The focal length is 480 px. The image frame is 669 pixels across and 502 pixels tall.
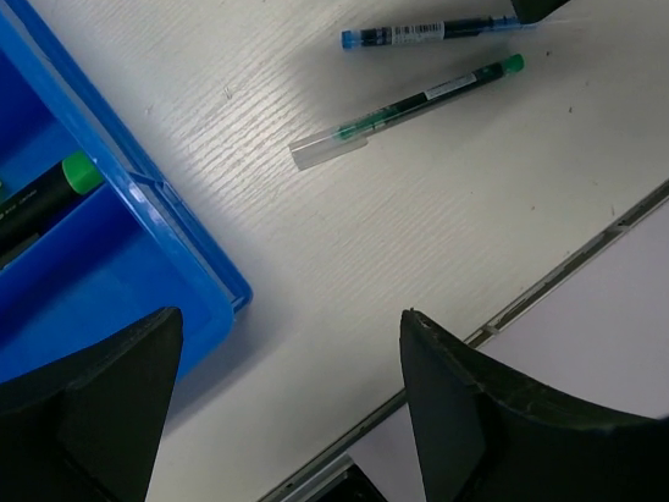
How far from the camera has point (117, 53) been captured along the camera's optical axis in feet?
0.920

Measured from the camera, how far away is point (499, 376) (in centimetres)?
9.2

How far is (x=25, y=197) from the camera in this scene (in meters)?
0.259

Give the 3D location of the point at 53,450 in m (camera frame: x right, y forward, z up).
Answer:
(-0.045, 0.072, -0.032)

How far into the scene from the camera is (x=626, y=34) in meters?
0.286

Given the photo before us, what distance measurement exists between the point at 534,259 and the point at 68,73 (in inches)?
11.46

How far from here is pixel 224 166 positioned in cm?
28.3

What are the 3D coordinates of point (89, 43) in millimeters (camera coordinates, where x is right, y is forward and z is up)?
(-147, 280, 124)

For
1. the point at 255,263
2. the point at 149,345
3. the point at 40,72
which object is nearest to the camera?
the point at 149,345

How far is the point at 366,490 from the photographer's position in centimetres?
28.7

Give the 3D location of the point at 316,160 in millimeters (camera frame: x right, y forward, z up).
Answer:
(-11, 283, 53)

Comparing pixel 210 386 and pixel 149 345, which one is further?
pixel 210 386

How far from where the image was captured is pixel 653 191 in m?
0.290

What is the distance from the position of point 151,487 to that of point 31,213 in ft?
0.595

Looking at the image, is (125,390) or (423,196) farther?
(423,196)

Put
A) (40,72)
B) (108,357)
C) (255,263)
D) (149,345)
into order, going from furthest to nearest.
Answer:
(255,263) > (40,72) > (149,345) > (108,357)

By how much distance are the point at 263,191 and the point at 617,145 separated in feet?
0.683

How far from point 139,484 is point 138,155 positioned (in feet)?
0.670

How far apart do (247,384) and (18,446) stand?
0.756ft

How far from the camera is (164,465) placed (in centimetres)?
28.8

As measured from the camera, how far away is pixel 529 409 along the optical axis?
7.3cm

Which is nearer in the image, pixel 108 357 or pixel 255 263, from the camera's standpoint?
pixel 108 357

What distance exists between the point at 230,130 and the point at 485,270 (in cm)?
17.2
